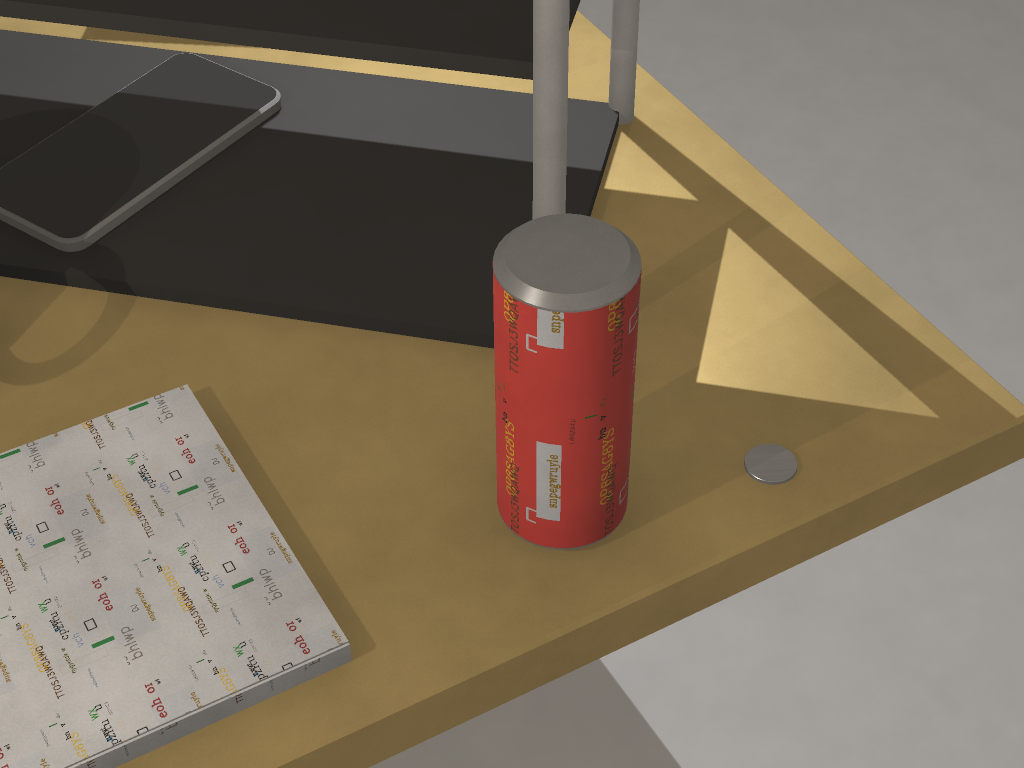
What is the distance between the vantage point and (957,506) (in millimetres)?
1621

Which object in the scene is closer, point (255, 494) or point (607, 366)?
point (607, 366)

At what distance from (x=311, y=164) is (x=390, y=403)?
17.1 centimetres

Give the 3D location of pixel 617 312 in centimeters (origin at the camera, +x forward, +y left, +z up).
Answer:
(58.8, -3.7, 2.5)

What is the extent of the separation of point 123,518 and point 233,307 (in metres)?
0.14

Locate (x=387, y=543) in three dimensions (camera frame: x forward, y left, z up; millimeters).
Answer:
(674, 50, -64)

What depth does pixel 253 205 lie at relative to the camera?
82.2cm

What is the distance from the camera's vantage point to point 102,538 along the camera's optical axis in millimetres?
662

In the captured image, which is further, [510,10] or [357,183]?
[357,183]

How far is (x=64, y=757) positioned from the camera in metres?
0.59

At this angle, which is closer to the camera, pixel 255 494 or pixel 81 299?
pixel 255 494

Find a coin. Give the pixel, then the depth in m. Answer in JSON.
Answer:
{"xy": [770, 464], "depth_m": 0.701}

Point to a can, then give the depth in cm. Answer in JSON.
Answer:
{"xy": [564, 377], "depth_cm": 60.1}

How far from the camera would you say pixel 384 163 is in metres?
0.85

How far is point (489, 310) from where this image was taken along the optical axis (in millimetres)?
764

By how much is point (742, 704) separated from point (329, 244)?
0.80 metres

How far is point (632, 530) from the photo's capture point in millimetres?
678

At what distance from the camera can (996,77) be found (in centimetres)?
215.4

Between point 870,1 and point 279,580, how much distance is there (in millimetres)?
1841
